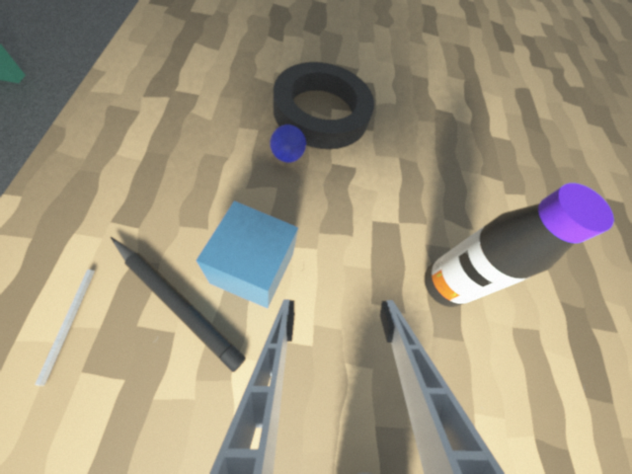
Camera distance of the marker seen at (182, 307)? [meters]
Its depth is about 0.219 m.
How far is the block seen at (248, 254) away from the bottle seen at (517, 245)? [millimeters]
My estimate is 170 mm.
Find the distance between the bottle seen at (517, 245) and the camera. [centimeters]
Approximately 17.6 cm.
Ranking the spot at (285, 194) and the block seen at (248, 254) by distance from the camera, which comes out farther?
The spot at (285, 194) is more distant.
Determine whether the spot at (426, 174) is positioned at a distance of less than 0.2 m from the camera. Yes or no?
no
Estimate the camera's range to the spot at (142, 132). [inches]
The spot at (142, 132) sits about 11.8 in away.
